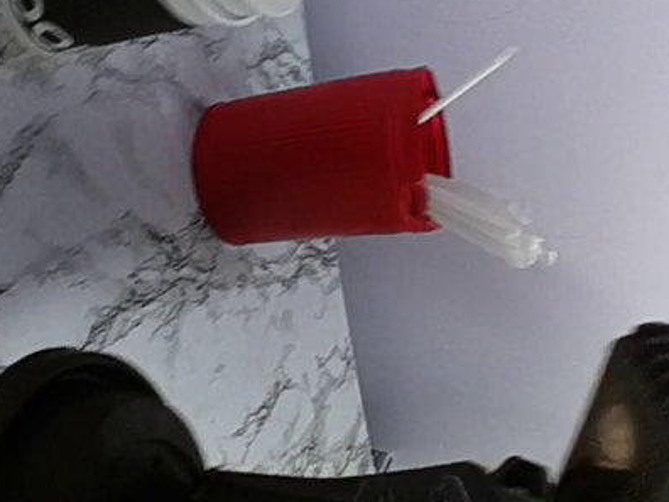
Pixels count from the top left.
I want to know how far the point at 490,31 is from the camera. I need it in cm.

57.2 centimetres.

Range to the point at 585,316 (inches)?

23.6 inches.

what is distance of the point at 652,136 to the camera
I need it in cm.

53.4 centimetres.

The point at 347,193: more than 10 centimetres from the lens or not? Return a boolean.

True

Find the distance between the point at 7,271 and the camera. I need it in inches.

8.9 inches.

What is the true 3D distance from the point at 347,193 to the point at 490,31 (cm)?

34.7 centimetres.

